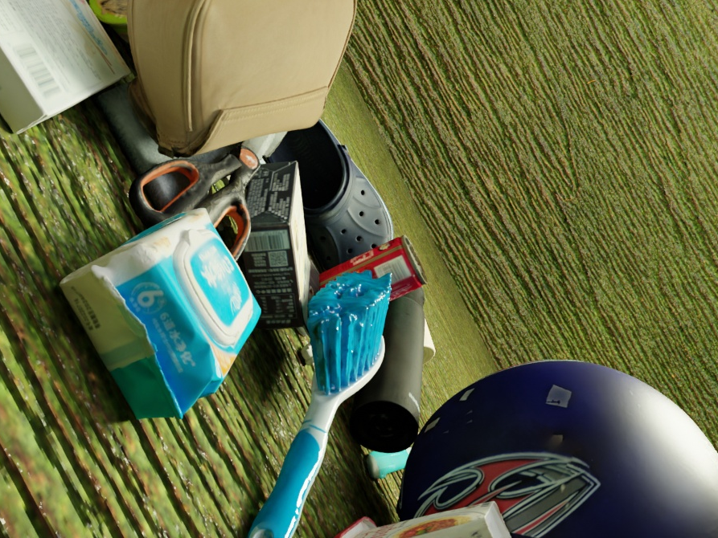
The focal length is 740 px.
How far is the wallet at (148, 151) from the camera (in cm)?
57.6
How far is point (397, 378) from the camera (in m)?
0.781
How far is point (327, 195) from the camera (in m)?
0.849
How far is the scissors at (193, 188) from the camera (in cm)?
57.5
